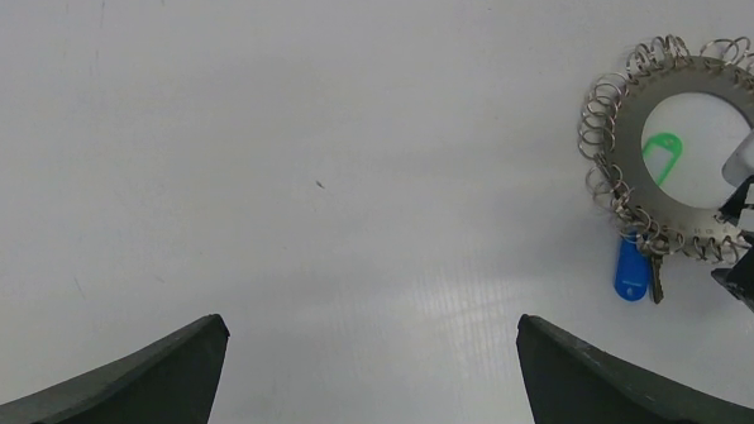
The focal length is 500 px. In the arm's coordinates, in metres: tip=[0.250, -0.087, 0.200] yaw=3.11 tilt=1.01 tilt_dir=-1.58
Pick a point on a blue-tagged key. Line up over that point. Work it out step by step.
Blue-tagged key: pixel (631, 279)
Spot straight below the gripper: (381, 327)
Error right in the picture ≈ 0.167 m
Error up in the picture ≈ 0.031 m
Picture right, in the arm's axes = (cos(yaw), sin(yaw)) = (cos(3.11), sin(3.11)) = (-1.000, 0.032)
Picture up, in the arm's axes = (-sin(yaw), cos(yaw)) = (-0.032, -1.000)
Move = error right × picture right + error up × picture up = 0.167 × (-1.000, 0.032) + 0.031 × (-0.032, -1.000) = (-0.168, -0.026) m
Goal = tip + move = (0.250, -0.087) + (-0.168, -0.026) = (0.082, -0.113) m
Distance to move = √((-0.168)² + (-0.026)²) = 0.170 m
Lined up before moving (within 0.02 m)? 0.170 ≥ 0.02, so no
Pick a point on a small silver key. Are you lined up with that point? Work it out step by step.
Small silver key: pixel (657, 291)
Spot straight below the gripper: (381, 327)
Error right in the picture ≈ 0.185 m
Error up in the picture ≈ 0.023 m
Picture right, in the arm's axes = (cos(yaw), sin(yaw)) = (cos(3.11), sin(3.11)) = (-1.000, 0.032)
Picture up, in the arm's axes = (-sin(yaw), cos(yaw)) = (-0.032, -1.000)
Move = error right × picture right + error up × picture up = 0.185 × (-1.000, 0.032) + 0.023 × (-0.032, -1.000) = (-0.186, -0.017) m
Goal = tip + move = (0.250, -0.087) + (-0.186, -0.017) = (0.064, -0.104) m
Distance to move = √((-0.186)² + (-0.017)²) = 0.187 m
Lined up (within 0.02 m)? 0.187 ≥ 0.02, so no
